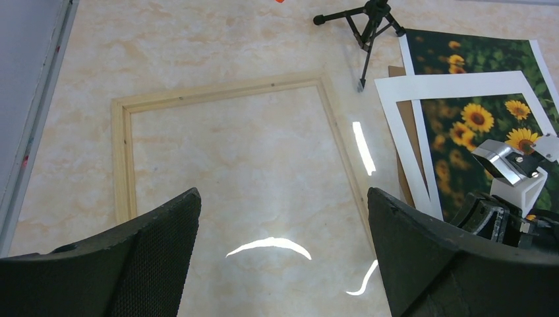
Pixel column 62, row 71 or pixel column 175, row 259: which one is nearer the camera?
Pixel column 175, row 259 is closest.
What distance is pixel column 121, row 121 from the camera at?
413 mm from the camera.
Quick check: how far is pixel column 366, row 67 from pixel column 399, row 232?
It comes to 409 mm.
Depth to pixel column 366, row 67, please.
I'd say 464 mm.
